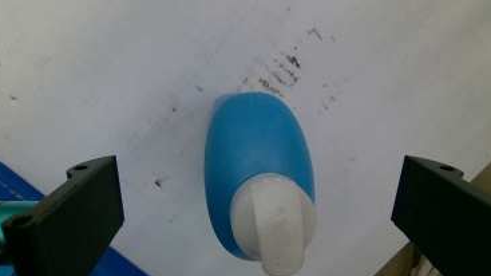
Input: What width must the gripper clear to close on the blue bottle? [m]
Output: 0.05
